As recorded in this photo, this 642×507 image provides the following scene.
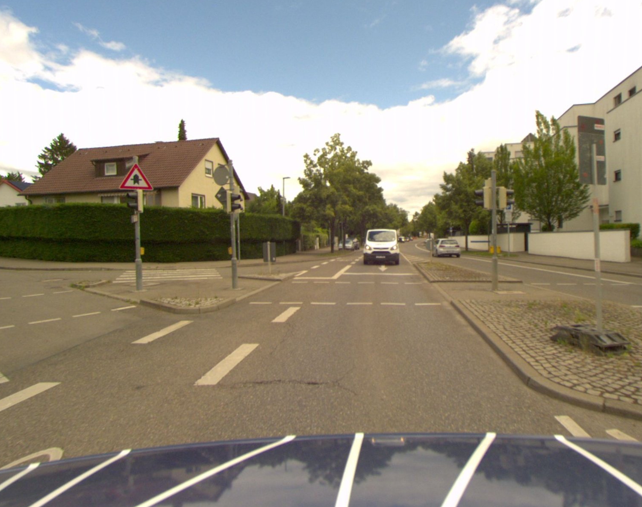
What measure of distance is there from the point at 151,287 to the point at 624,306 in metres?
13.3

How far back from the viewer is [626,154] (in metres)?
23.9

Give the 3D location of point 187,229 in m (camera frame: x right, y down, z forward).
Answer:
(-7.05, -1.32, 21.87)

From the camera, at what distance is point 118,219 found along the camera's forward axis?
818 inches

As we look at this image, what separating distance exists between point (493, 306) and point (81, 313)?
9216mm

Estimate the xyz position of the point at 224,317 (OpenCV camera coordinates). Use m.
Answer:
(-1.96, 1.33, 8.47)

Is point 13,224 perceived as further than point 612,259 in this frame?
Yes

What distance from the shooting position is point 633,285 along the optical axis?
1155 centimetres

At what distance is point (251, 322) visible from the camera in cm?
799

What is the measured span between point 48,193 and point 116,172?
501 cm

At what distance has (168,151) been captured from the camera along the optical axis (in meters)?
32.8

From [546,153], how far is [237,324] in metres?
26.3

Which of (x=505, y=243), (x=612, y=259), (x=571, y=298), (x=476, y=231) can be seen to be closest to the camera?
(x=571, y=298)

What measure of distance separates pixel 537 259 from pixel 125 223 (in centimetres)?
2365

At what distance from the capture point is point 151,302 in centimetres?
1034

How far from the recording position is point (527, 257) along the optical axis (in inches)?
969

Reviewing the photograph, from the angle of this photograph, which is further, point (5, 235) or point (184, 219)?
point (5, 235)

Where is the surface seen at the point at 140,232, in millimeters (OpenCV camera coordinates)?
(-9072, -1119, 21086)

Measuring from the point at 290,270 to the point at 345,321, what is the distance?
11910mm

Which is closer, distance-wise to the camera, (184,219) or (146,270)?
(146,270)

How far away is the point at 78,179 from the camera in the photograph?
31936 millimetres

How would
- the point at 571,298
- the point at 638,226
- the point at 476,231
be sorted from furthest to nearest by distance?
the point at 476,231
the point at 638,226
the point at 571,298

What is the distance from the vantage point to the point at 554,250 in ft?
79.5
